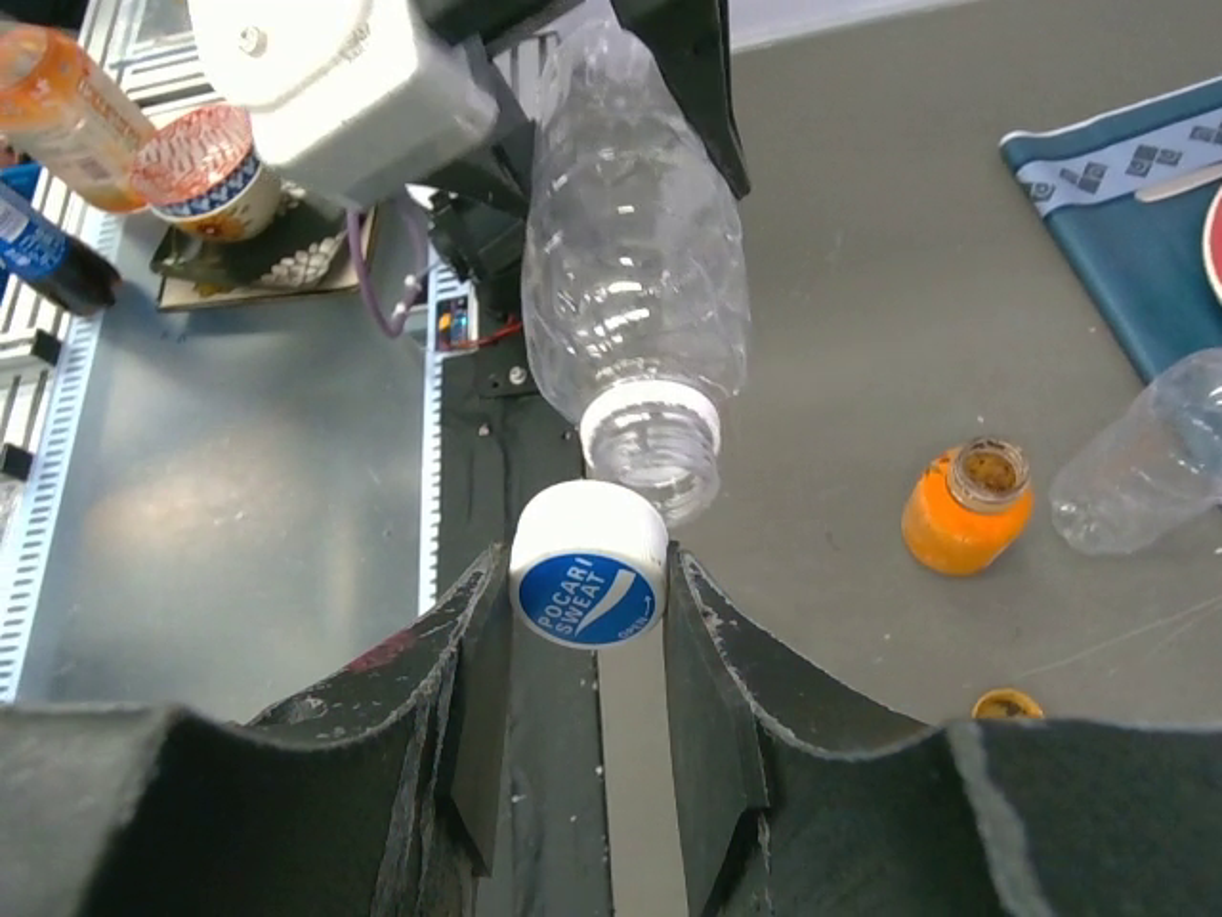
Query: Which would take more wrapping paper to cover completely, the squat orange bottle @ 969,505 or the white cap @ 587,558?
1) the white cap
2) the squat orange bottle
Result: 2) the squat orange bottle
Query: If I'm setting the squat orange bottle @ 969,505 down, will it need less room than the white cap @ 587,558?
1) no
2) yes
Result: 1) no
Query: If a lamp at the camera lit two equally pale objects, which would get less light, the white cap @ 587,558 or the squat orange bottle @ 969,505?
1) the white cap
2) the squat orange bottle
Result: 2) the squat orange bottle
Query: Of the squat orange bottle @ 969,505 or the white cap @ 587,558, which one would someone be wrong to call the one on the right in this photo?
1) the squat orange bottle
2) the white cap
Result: 2) the white cap
